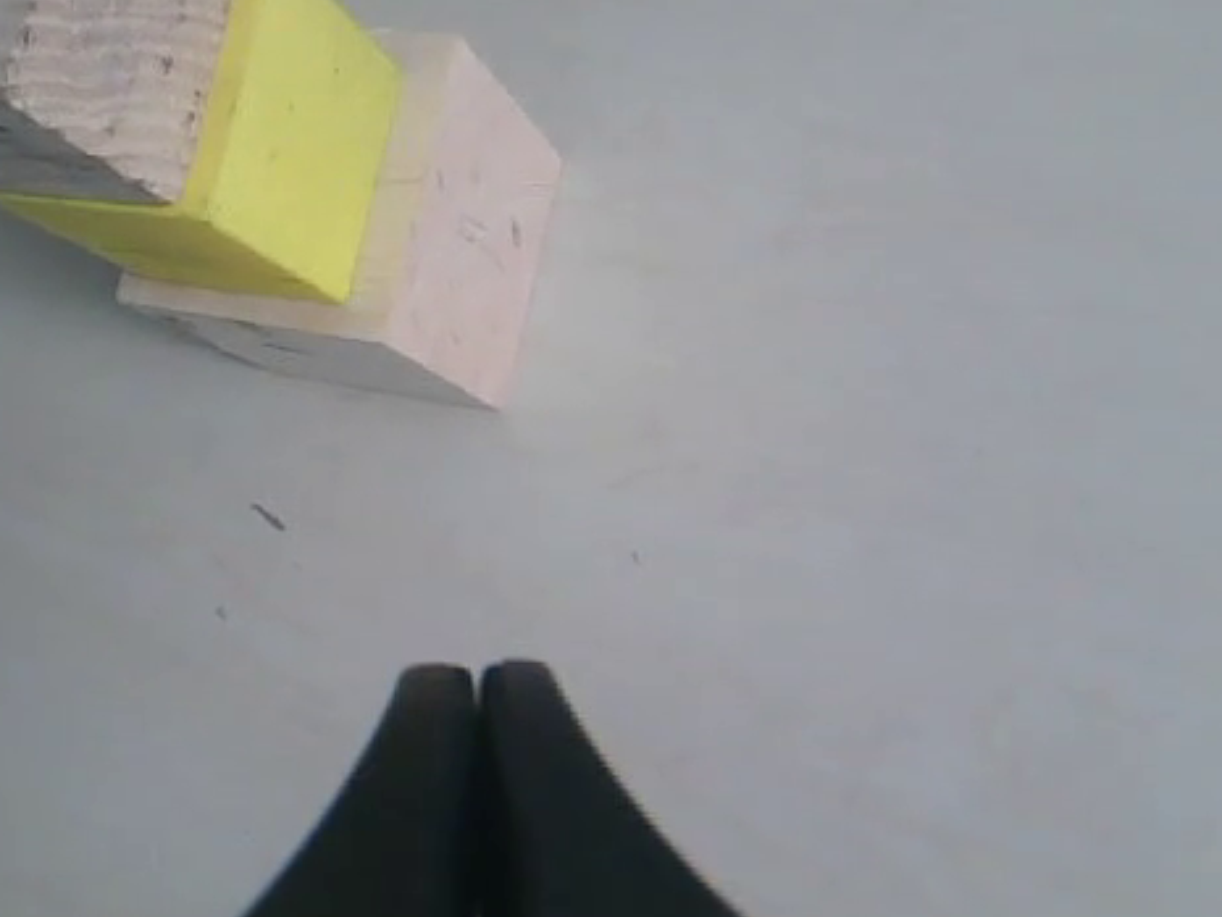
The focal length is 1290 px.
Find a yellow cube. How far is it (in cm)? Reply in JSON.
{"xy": [269, 216], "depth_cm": 27.3}
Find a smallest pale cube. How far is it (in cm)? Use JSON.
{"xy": [427, 327], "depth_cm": 31.9}
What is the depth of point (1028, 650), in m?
0.304
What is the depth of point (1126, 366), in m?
0.309
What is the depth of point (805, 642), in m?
0.324
